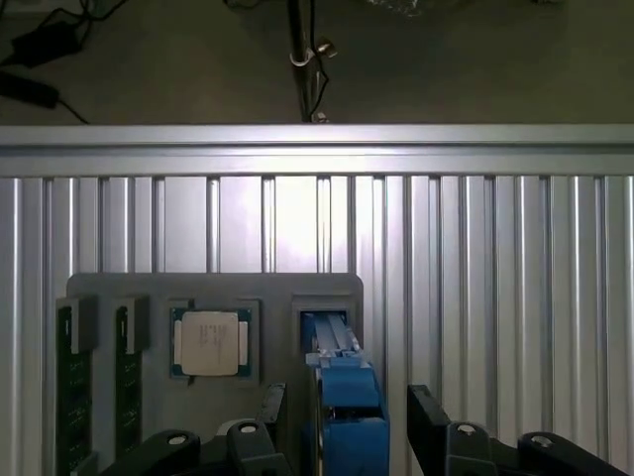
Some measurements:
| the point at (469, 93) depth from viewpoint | 1109mm |
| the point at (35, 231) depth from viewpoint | 276mm |
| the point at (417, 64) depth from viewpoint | 1109mm |
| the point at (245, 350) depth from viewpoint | 251mm |
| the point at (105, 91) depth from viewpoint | 1120mm |
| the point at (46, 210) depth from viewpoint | 277mm |
